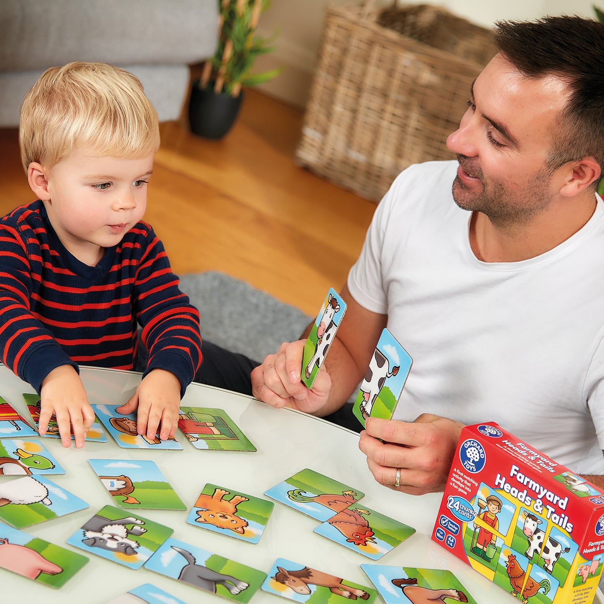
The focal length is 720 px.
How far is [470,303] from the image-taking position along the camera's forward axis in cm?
118

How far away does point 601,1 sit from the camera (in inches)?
143

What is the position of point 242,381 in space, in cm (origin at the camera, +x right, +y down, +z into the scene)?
(-12, 15, 140)

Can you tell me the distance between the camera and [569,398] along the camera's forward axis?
1.12 metres

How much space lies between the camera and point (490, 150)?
1.14 meters

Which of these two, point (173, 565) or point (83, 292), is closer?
point (173, 565)

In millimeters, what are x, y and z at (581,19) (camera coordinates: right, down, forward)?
(442, -447, 1141)

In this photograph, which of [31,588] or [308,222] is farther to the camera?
[308,222]

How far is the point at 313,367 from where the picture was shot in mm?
966

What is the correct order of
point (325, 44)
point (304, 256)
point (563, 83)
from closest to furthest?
1. point (563, 83)
2. point (304, 256)
3. point (325, 44)

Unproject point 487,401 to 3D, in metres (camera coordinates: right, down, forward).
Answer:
(0.30, 0.16, 1.15)

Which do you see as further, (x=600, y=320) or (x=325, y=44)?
(x=325, y=44)

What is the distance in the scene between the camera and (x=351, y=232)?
3.05 meters

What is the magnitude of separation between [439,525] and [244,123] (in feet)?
10.9

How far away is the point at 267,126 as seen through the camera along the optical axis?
3.93m

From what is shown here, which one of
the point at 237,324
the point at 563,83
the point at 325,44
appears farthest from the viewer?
the point at 325,44

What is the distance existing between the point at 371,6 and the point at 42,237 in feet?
9.15

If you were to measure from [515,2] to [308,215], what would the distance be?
192 cm

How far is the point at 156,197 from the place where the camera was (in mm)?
2799

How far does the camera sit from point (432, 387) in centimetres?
121

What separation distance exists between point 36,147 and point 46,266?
0.56 ft

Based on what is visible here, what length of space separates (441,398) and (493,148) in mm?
416

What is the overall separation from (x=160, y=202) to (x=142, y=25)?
638mm
